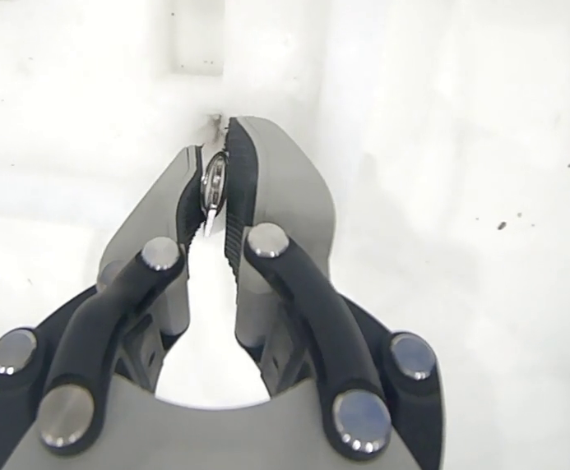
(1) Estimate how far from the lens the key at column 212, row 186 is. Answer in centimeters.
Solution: 11.2 cm.
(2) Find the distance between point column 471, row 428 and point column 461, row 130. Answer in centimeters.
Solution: About 16.7 cm, straight-line.
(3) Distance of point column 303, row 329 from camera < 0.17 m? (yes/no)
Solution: yes
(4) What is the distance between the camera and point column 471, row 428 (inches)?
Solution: Depth: 9.4 in.
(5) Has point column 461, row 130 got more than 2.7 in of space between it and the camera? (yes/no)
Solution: yes
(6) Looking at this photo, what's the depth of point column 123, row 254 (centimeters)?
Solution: About 8.7 cm.
